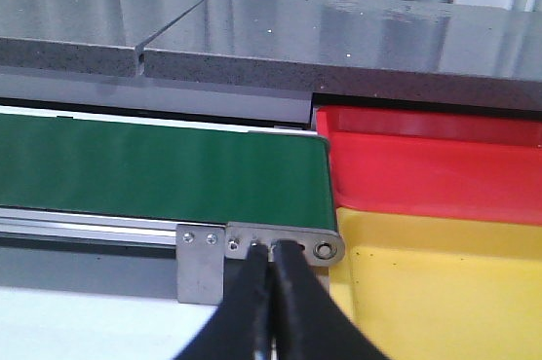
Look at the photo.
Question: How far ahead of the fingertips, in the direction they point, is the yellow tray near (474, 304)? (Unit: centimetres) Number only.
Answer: 20.2

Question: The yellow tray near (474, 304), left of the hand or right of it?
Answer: right

